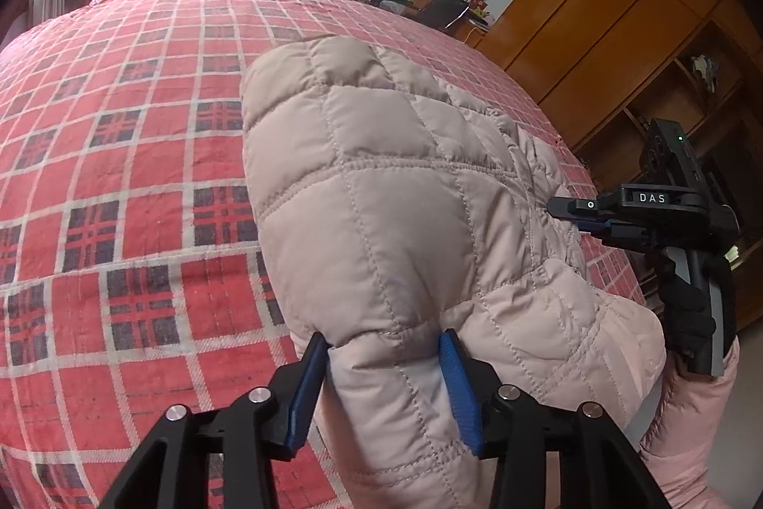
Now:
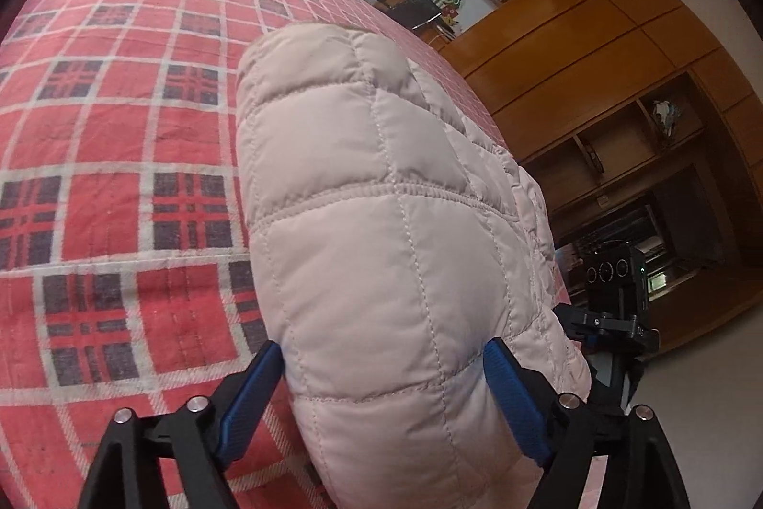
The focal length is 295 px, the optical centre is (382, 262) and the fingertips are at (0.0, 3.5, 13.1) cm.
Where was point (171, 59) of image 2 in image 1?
[199, 98]
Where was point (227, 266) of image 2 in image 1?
[254, 255]
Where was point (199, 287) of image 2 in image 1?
[231, 272]
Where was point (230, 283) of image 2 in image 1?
[257, 269]
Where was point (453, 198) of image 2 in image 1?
[409, 164]
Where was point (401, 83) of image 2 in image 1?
[357, 73]
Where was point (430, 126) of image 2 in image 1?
[389, 103]
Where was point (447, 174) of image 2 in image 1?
[402, 144]
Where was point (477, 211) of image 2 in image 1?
[442, 171]
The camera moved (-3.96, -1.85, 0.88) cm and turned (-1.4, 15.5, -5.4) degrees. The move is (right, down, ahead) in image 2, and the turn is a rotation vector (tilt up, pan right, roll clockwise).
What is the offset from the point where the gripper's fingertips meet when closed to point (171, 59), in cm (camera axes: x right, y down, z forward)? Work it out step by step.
Match in image 1: (199, 98)
Lens distortion: too large to triangulate
Depth by eye: about 13.0 cm
Right of the camera: about -15.1 cm
Down from the camera: about -14.5 cm
From the fingertips = (right, down, depth) - fingertips = (-15.1, -14.5, 13.0) - (0.0, 3.5, 13.1) = (-15.1, -18.0, -0.1) cm
Would closing now pinch that exact spot? no
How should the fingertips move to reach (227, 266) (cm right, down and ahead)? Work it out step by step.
Match in image 1: (254, 255)
Lens distortion: large, but it has little effect on this depth
Without the rotation = (254, 255) rotated by (1.4, -15.5, 5.4) degrees = (145, 227)
Disparity in x = 145 - 227 = -82 px
Pixels from centre = 145 - 382 = -237 px
Depth = (focal length * move right - pixels from centre * move ahead) / disparity = (295 * (-3.96) - (-237) * 0.88) / (-82) = (-1168.2 - (-208.56)) / (-82) = -959.64 / (-82) = 11.7 cm
Right of the camera: about -6.8 cm
Down from the camera: about 0.2 cm
From the fingertips = (right, down, depth) - fingertips = (-6.8, 0.2, 11.7) - (0.0, 3.5, 13.1) = (-6.8, -3.3, -1.4) cm
Would closing now pinch that exact spot? no
